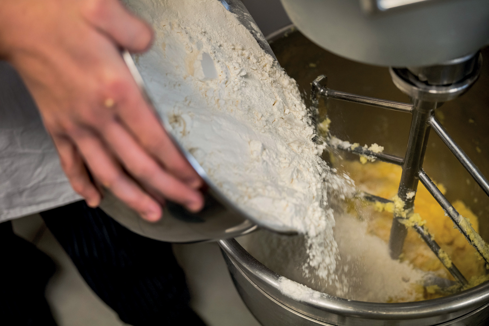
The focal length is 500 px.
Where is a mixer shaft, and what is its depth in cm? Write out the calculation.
Pixel: (410, 172)
Edges: (393, 257), (425, 102)
Span in pixels = √((425 - 393)² + (257 - 102)²) = 158 px
True span ≈ 23.0 cm
Depth = focal length · true span / span in pixels = 500 · 23.0 / 158 = 72.8 cm
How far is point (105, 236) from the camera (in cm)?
86.9
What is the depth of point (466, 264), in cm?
85.5
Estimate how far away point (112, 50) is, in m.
0.432
